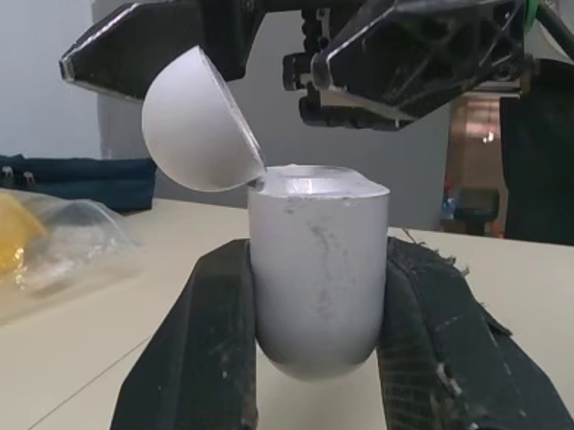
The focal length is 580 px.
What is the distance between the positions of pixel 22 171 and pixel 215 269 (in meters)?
0.611

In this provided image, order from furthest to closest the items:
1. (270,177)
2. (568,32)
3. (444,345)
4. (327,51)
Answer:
(568,32)
(327,51)
(270,177)
(444,345)

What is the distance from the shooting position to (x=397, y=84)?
0.125 meters

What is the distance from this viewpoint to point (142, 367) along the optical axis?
6.8 cm

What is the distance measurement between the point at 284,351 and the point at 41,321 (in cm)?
42.5

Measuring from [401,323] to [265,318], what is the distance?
20mm

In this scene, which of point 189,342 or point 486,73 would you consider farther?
point 486,73

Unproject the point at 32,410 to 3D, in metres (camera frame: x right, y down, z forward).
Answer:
(-0.154, 0.118, 0.339)

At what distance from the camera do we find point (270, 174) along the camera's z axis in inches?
3.53

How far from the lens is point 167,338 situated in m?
0.071

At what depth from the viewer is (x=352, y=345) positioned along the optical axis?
0.270ft

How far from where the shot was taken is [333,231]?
0.260 ft

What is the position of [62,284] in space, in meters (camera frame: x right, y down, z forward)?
(-0.209, 0.065, 0.523)

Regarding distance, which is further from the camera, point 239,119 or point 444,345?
point 239,119

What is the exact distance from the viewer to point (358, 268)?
3.19 inches

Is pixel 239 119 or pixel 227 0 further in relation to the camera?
pixel 227 0

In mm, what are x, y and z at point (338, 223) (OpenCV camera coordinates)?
(7, 1, 79)

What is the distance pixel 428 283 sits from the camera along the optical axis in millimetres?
78

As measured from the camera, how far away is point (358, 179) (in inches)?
3.45

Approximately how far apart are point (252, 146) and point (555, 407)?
53 millimetres

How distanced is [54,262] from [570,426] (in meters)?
0.536

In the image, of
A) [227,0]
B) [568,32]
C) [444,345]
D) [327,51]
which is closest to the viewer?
[444,345]

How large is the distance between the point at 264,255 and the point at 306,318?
0.43 inches
